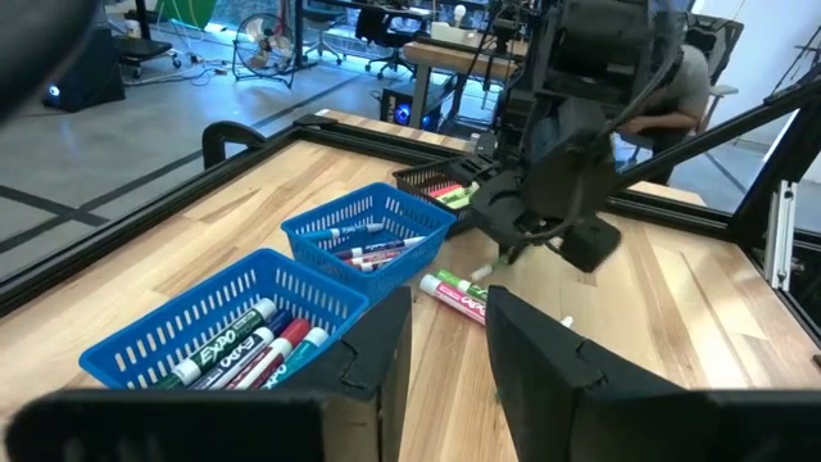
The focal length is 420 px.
### If the pink marker seen at (434, 288) were packed so it is in the same image column as the green Expo marker seen at (214, 350), would that mean pushing it right?
1. yes 2. no
2.

### If you stood facing the lens, would the green Expo marker seen at (214, 350) be on your right compared to the pink marker seen at (434, 288)?
1. yes 2. no
1.

